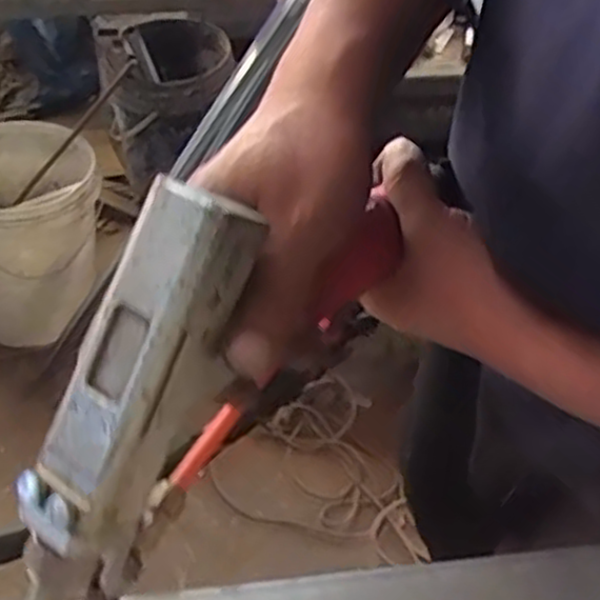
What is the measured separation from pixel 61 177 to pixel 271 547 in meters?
0.87

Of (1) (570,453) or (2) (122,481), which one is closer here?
(2) (122,481)

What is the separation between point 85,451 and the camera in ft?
0.89

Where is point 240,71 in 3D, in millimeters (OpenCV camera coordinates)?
(-97, -372, 1263)

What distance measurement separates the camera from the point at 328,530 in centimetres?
141.5

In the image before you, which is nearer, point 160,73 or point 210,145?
point 210,145

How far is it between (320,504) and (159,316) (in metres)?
1.23

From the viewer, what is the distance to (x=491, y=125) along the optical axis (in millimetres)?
363

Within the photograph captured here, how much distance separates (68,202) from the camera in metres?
1.45

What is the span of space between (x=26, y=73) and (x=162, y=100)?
899mm

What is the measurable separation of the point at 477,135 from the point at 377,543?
114.8 cm

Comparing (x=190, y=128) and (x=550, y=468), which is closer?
(x=550, y=468)

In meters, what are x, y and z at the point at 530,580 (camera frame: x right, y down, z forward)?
(0.114, 0.140, 0.409)

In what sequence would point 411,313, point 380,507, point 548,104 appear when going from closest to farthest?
point 548,104 < point 411,313 < point 380,507

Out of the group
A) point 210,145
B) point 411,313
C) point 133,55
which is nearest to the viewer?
point 411,313

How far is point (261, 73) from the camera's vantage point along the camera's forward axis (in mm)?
1246

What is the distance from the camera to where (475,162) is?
38.3cm

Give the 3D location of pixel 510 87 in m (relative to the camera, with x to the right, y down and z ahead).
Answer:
(0.089, -0.091, 0.338)

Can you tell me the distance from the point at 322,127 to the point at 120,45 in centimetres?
152.3

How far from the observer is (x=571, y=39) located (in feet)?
0.95

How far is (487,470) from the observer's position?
622 millimetres

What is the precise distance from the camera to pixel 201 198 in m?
0.26

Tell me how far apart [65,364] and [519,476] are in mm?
1211
